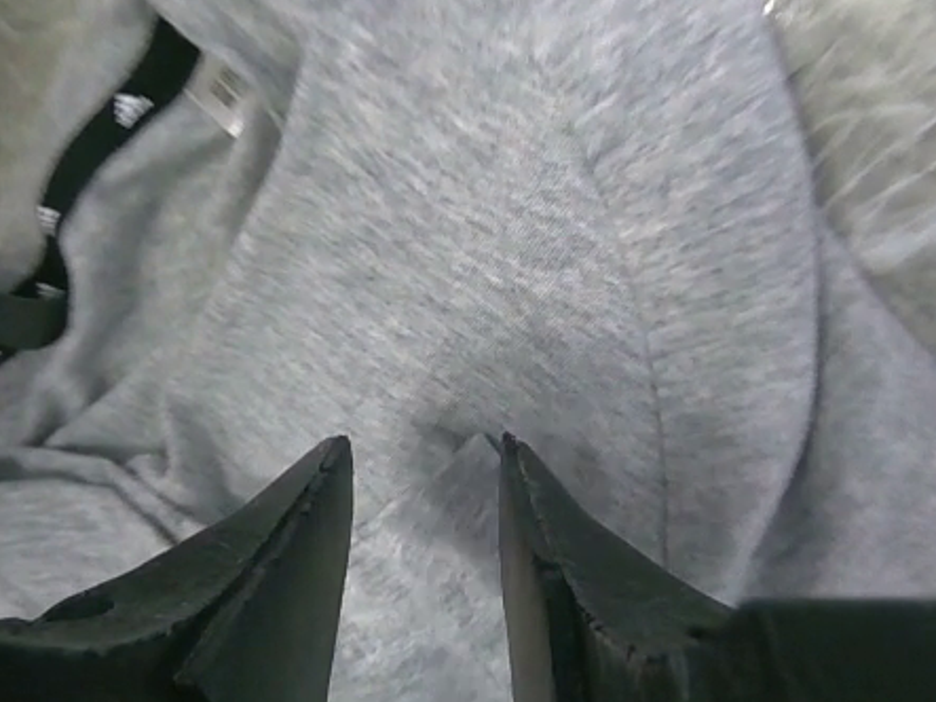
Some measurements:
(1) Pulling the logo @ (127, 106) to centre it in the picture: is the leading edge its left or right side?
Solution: right
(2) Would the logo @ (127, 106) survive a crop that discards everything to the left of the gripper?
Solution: no
